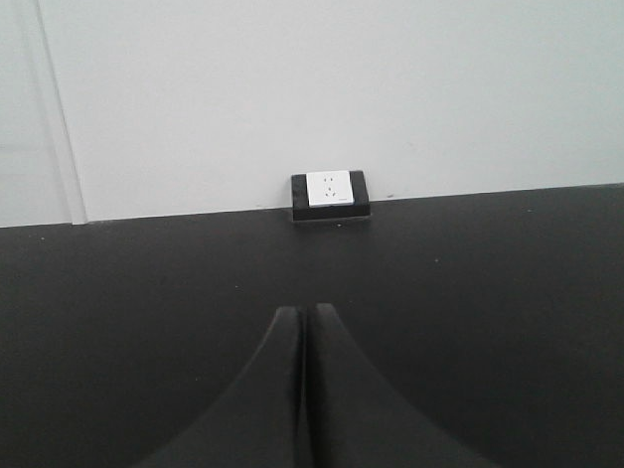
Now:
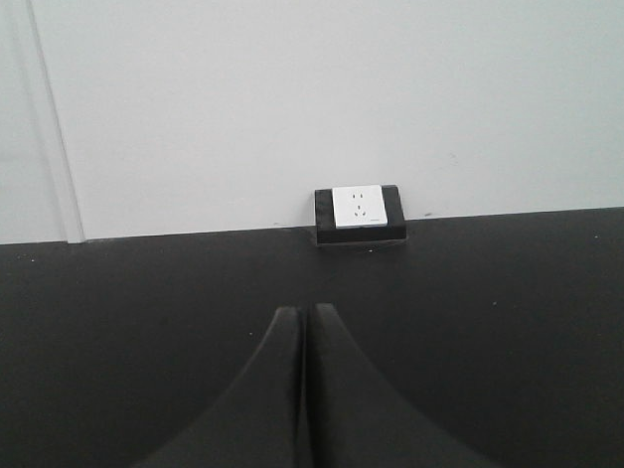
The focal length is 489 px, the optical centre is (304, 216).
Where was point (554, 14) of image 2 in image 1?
[492, 22]
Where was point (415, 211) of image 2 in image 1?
[379, 193]
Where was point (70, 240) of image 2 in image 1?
[74, 222]
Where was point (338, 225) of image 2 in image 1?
[311, 204]
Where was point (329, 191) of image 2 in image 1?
[304, 175]
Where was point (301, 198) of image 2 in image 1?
[279, 182]
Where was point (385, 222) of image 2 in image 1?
[351, 201]
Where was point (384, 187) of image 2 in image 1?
[351, 172]
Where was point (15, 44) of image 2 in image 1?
[26, 48]
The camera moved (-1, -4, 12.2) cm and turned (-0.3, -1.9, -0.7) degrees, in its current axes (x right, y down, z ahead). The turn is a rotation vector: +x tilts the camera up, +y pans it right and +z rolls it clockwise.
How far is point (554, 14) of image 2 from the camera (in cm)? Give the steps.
Same point in image 1: (492, 22)
Lens distortion: small
Corrected for the turn = (492, 22) rotated by (0.3, 1.9, 0.7) degrees = (514, 19)
Parallax in x = 514 - 554 = -40 px
Pixels from centre = 514 - 304 = 210 px
Depth = (focal length * move right - pixels from centre * move ahead) / parallax = (489 * (-1) - 210 * 12.2) / (-40) = (-489 - 2562) / (-40) = -3051 / (-40) = 76.3 cm
